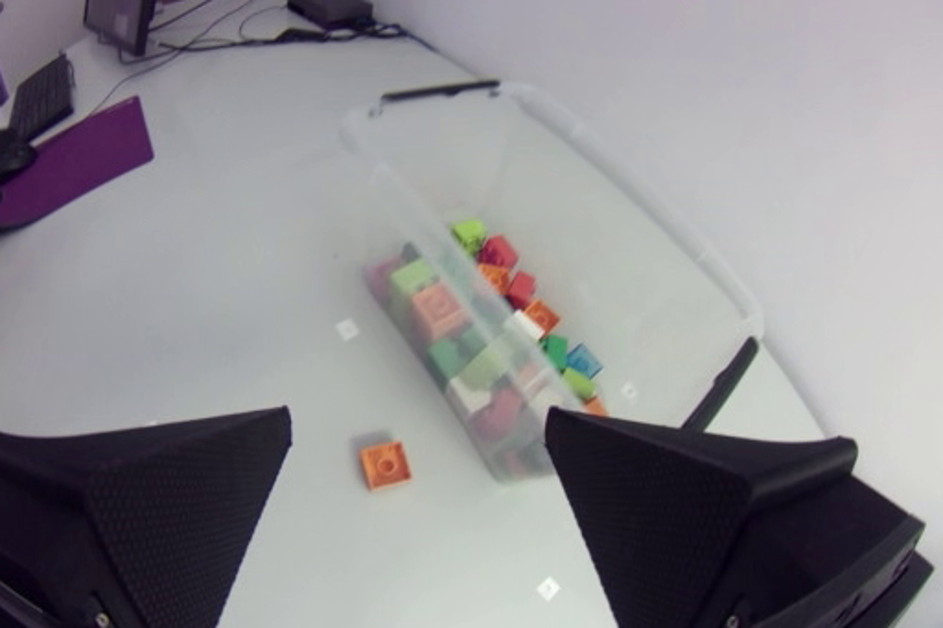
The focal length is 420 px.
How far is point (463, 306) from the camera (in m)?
0.200
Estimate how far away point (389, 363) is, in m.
0.358
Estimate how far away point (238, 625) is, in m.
0.220
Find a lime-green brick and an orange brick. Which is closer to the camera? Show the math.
Lime-green brick: at (584, 383), depth ≈ 33.4 cm
Orange brick: at (385, 459), depth ≈ 29.3 cm
Compare the depths: 29.3 < 33.4
Answer: orange brick
